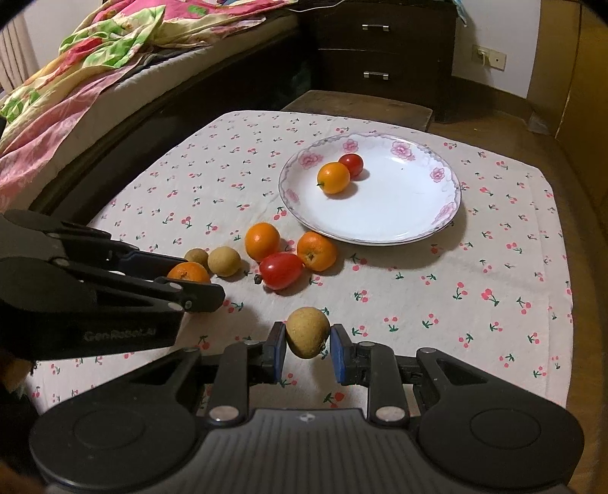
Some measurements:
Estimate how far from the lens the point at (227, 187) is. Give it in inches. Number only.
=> 13.1
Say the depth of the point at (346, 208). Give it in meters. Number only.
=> 0.283
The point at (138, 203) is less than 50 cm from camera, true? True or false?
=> true
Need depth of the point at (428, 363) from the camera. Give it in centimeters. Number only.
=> 8.0
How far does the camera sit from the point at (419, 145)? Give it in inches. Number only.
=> 11.6
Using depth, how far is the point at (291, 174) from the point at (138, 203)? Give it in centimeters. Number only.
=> 22.2
